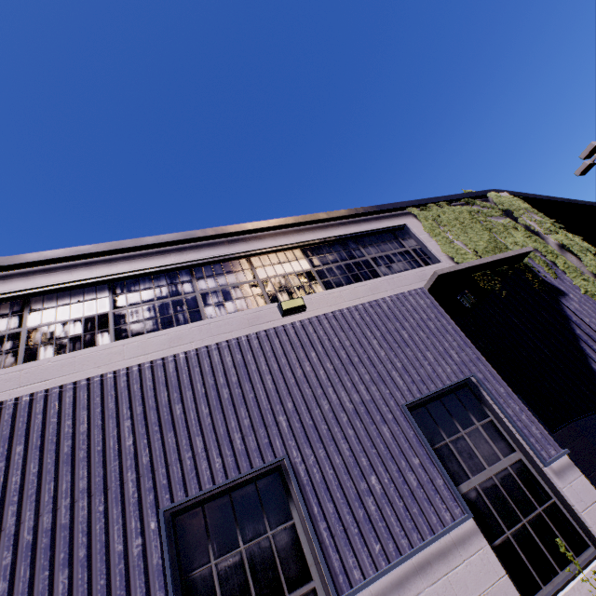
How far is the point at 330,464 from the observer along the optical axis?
13.1 feet

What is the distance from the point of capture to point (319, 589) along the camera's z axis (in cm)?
331

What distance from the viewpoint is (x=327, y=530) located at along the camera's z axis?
3.54 metres

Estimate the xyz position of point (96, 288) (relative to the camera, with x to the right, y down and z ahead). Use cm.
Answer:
(-367, -18, 542)

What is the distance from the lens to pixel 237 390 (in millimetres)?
4441

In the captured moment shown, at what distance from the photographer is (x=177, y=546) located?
3.38 m

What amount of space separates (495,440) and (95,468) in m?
5.64

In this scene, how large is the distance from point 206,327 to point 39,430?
2446 millimetres

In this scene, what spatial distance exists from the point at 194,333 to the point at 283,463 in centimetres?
242

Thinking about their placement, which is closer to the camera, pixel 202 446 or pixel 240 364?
pixel 202 446

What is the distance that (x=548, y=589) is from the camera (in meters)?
3.59

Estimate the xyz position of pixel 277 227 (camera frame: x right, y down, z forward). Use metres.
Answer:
(-0.49, -1.63, 6.93)

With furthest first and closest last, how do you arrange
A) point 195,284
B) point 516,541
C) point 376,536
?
point 195,284 → point 516,541 → point 376,536

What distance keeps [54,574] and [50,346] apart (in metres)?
2.94

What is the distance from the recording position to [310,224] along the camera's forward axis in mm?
7234

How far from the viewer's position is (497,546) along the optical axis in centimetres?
379

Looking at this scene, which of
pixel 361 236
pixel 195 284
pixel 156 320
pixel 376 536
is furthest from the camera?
pixel 361 236

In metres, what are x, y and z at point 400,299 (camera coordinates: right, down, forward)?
(2.10, 0.03, 6.09)

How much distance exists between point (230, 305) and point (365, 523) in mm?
3865

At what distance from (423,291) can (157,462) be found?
558cm

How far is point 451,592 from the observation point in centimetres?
334

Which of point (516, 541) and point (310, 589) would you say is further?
point (516, 541)

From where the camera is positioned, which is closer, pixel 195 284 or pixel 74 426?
pixel 74 426
